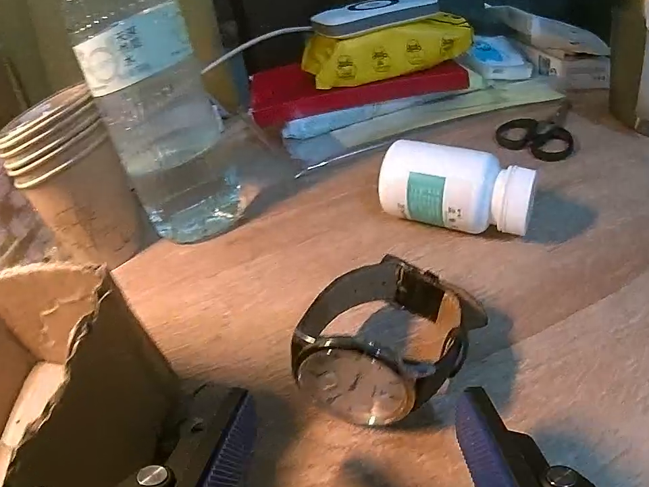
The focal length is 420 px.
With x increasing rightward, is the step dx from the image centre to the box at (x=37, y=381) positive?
no
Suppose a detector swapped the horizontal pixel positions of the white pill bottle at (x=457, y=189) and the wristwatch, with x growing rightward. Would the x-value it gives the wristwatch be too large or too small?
too large
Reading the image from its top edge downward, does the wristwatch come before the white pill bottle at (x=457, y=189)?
no
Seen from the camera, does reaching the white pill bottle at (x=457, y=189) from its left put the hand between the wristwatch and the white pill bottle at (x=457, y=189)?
yes
